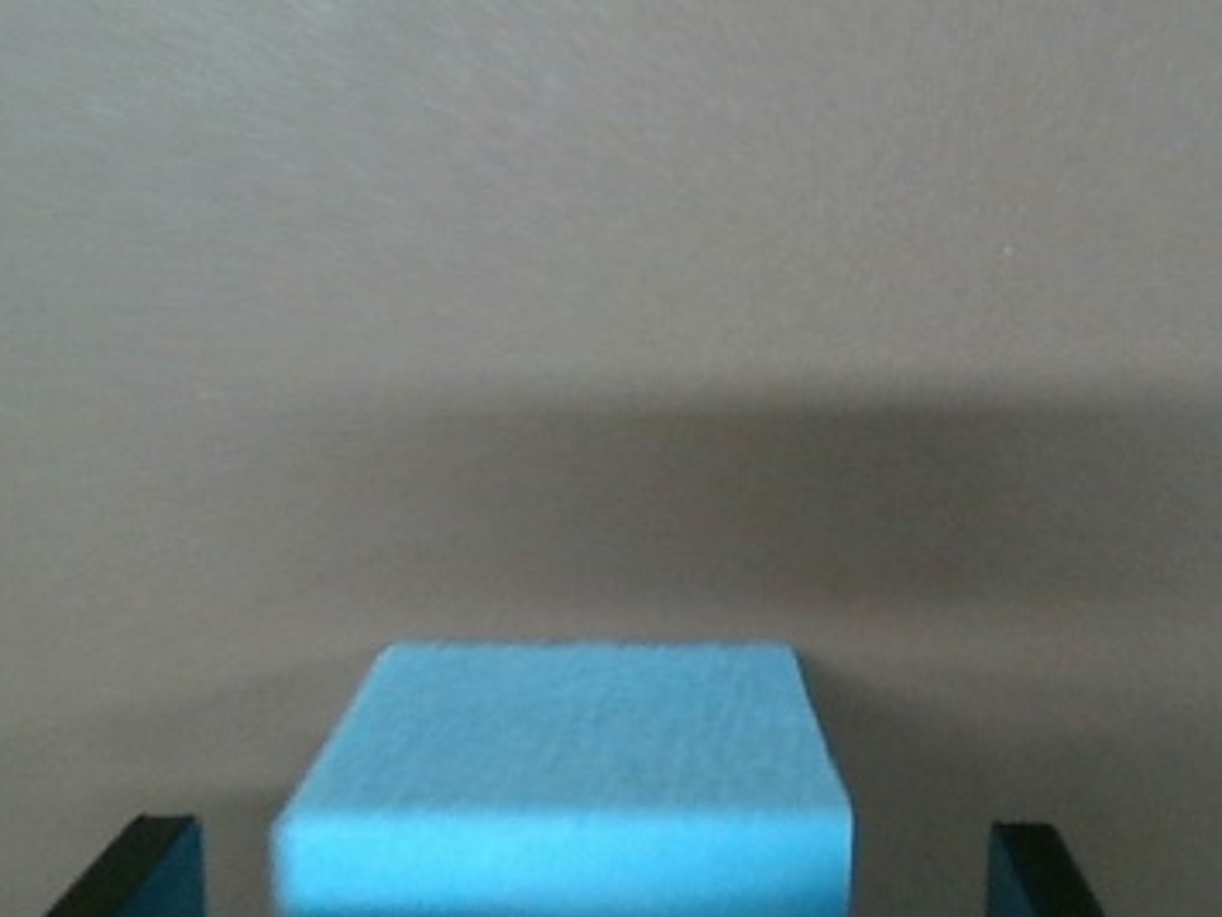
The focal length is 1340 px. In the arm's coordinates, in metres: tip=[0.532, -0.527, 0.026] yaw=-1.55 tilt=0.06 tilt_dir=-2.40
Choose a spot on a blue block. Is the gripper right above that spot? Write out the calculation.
Blue block: at (561, 860)
Going straight down, the gripper lands at: (600, 847)
Error right in the image: about -0.004 m
Error up in the image: about 0.012 m
Image right, in the arm's axes = (cos(yaw), sin(yaw)) = (cos(-1.55), sin(-1.55)) = (0.021, -1.000)
Image up, in the arm's axes = (-sin(yaw), cos(yaw)) = (1.000, 0.021)
Move = error right * image right + error up * image up = -0.004 * (0.021, -1.000) + 0.012 * (1.000, 0.021) = (0.012, 0.004) m
Target = tip + move = (0.532, -0.527) + (0.012, 0.004) = (0.544, -0.523) m
Distance to move = sqrt(0.012^2 + 0.004^2) = 0.013 m
Lined up (within 0.02 m)? 0.013 < 0.02, so yes
